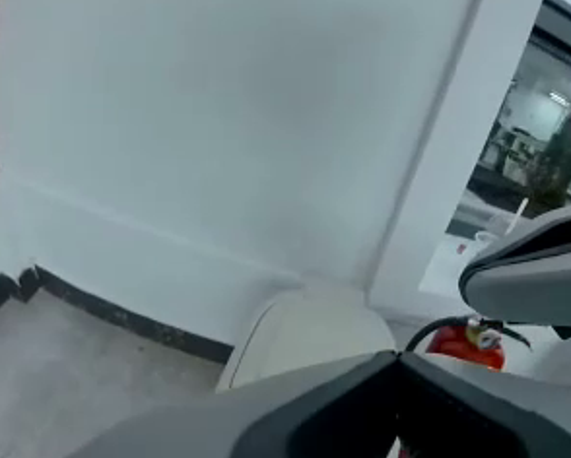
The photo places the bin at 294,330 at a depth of 0.43 metres.
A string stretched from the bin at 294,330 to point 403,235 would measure 0.24 metres.
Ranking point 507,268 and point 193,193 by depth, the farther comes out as point 193,193.
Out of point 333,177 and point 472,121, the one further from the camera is point 333,177.
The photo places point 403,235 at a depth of 0.48 metres.
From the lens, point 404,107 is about 0.40 metres away.
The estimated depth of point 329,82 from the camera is 0.42 metres.
